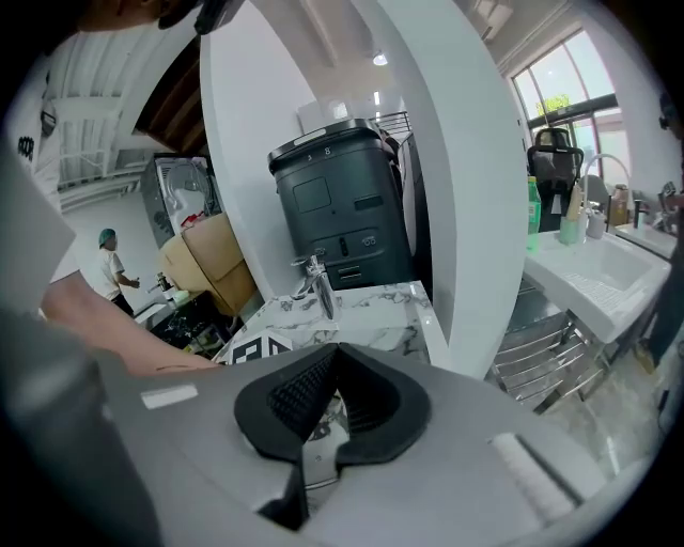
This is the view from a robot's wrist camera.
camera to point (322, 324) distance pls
38.8 centimeters
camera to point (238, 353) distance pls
16.9 centimeters
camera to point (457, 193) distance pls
27.5 centimeters
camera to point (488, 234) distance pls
28.9 centimeters
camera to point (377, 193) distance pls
60.7 centimeters
